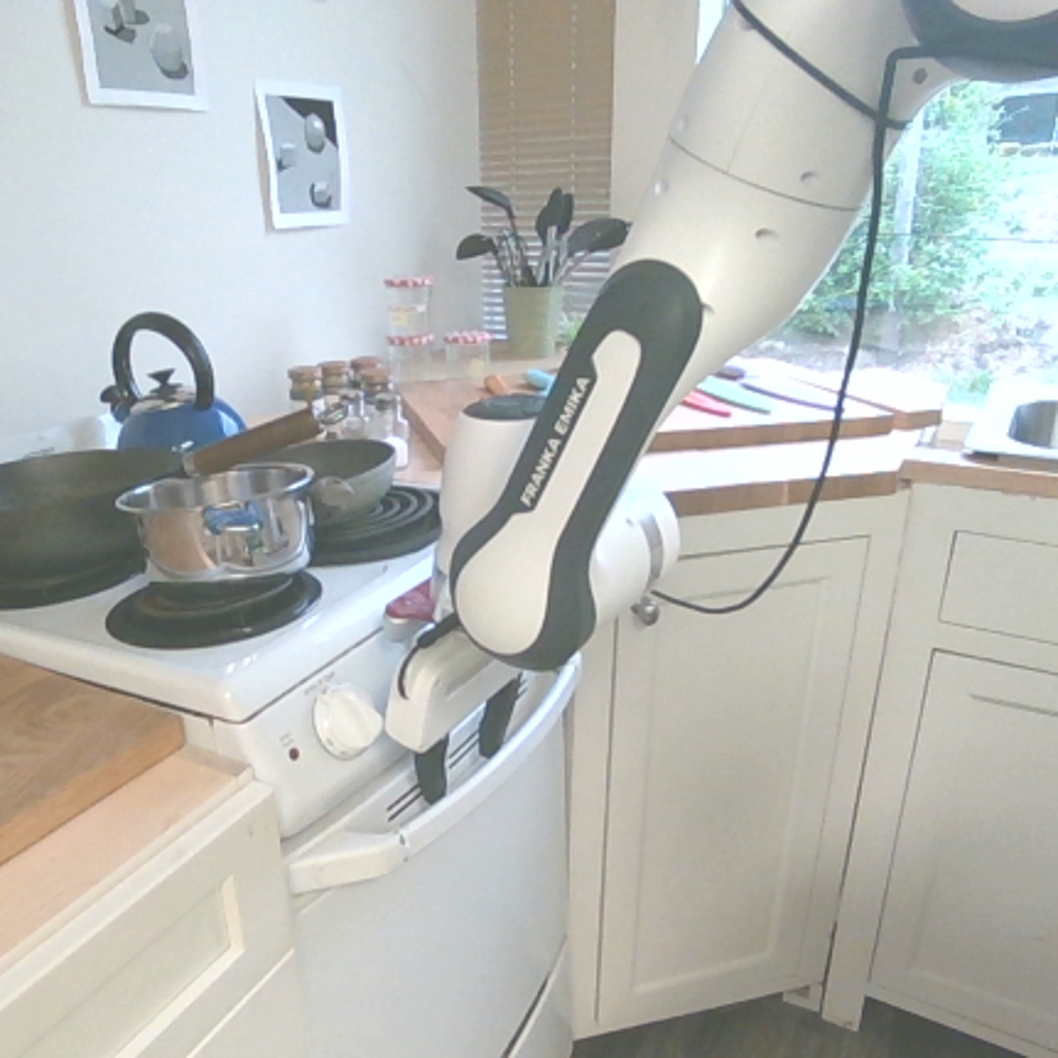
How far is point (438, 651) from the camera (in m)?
0.715
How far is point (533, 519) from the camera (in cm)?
56.0
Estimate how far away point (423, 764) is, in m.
0.789
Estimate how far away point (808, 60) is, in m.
0.447
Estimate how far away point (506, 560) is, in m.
0.573
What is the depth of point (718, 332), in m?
0.497
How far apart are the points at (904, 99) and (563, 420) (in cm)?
21.9
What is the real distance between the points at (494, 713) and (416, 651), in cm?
18.6
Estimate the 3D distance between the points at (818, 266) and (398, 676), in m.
0.383
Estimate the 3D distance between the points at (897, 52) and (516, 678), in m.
0.532
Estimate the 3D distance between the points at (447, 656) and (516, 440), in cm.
16.9
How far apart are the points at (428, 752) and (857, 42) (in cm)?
54.3
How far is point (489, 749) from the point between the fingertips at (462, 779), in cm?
4.1
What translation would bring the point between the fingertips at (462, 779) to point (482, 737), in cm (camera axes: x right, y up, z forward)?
1.9, 3.3, 2.3
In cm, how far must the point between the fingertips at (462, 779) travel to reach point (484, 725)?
5.2
